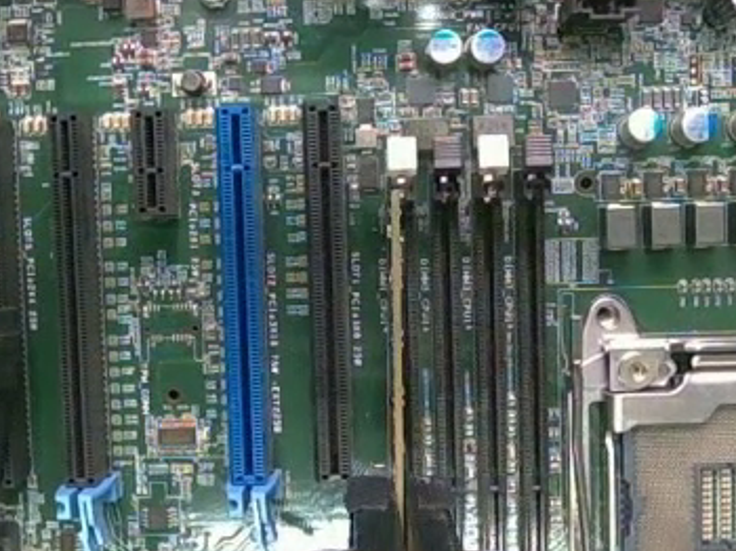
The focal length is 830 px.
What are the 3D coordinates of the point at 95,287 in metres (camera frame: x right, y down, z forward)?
(-0.068, 0.003, 0.205)

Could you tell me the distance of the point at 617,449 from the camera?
0.673 ft

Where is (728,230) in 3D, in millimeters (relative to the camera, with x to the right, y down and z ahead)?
(87, -11, 201)

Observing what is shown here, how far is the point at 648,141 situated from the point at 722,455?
79 millimetres

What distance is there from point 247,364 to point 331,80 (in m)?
0.07

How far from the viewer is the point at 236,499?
20.0 centimetres

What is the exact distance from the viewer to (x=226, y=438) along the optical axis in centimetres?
20.9

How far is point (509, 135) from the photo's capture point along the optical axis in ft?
0.64

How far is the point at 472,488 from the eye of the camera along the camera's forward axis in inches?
8.17

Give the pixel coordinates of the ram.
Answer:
[400,348]

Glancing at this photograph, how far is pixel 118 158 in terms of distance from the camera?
0.20 m

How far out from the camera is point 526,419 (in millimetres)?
207

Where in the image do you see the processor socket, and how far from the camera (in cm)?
(724, 472), 20.6 cm

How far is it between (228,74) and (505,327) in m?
0.09

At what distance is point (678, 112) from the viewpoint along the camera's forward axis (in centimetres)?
20.2
